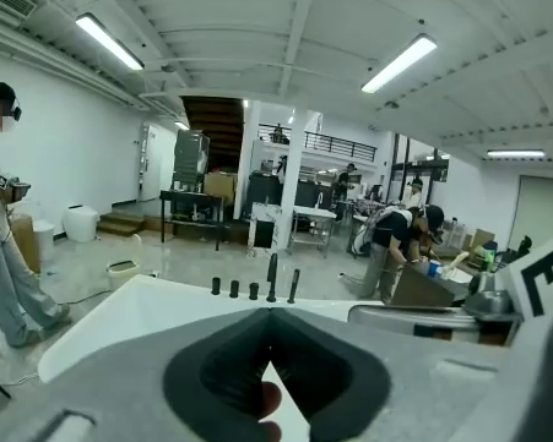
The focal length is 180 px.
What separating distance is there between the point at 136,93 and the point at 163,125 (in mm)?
1873

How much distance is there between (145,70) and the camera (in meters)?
2.169

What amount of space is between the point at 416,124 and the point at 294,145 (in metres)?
2.720

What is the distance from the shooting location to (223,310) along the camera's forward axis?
2.939 ft

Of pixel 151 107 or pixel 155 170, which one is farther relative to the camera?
pixel 155 170

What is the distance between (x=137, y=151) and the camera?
12.358 feet

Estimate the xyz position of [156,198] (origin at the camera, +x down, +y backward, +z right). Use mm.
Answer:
(-658, -4921, -3574)

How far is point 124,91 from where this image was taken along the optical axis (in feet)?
7.652

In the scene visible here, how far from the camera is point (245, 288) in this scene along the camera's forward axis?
203.0 cm

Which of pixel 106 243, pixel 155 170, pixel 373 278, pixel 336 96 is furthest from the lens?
pixel 155 170

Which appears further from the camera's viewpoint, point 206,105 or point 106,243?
point 206,105

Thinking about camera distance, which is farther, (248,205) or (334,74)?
(248,205)

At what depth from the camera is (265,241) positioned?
9.318 ft

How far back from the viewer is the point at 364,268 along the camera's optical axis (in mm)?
3000

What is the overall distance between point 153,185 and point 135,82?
2820mm

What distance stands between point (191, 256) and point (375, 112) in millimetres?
4228

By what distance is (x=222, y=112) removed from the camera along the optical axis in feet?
11.643

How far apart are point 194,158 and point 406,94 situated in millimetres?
3794

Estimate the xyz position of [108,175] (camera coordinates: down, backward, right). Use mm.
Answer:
(-933, -2956, -3440)

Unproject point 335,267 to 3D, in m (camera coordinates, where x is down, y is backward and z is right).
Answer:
(0.763, -2.919, 0.964)

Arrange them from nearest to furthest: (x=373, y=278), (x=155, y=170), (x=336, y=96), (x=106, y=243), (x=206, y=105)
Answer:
1. (x=373, y=278)
2. (x=106, y=243)
3. (x=336, y=96)
4. (x=206, y=105)
5. (x=155, y=170)

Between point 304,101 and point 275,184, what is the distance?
5.374 feet

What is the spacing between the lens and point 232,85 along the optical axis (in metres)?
2.786
